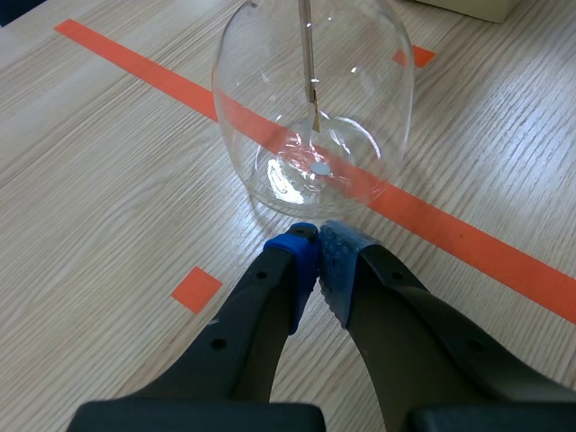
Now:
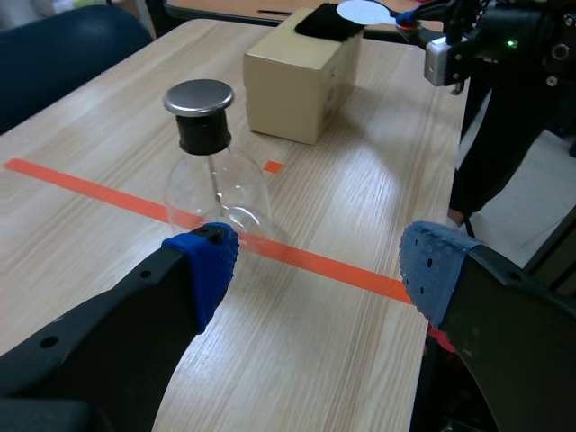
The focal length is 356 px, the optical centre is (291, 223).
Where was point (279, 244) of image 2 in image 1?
[409, 196]
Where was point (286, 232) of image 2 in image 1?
[426, 176]
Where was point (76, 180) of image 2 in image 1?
[128, 53]
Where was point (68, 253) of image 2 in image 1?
[95, 156]
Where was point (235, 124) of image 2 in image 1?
out of view
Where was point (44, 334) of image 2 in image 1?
on the gripper
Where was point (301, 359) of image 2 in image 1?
out of view
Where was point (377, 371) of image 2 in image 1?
out of view
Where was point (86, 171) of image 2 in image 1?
[144, 42]
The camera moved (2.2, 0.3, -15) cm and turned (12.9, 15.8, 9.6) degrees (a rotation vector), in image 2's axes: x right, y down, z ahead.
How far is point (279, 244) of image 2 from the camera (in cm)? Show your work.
In image 1: (409, 196)
Lens distortion: small
Corrected for the turn = (409, 196) rotated by (-12.9, -15.8, -9.6) degrees = (308, 266)
Shift in x = 308 - 279 = 29 px
Pixels from centre = 308 - 291 = 17 px
Depth = (focal length * move right - pixels from centre * move ahead) / shift = (356 * 2.2 - 17 * (-15)) / 29 = (783.2 - (-255)) / 29 = 1038.2 / 29 = 35.8 cm
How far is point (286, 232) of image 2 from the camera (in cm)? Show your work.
In image 1: (426, 176)
Lens distortion: small
Corrected for the turn = (426, 176) rotated by (-12.9, -15.8, -9.6) degrees = (319, 245)
Shift in x = 319 - 286 = 33 px
Pixels from centre = 319 - 291 = 28 px
Depth = (focal length * move right - pixels from centre * move ahead) / shift = (356 * 2.2 - 28 * (-15)) / 33 = (783.2 - (-420)) / 33 = 1203.2 / 33 = 36.5 cm
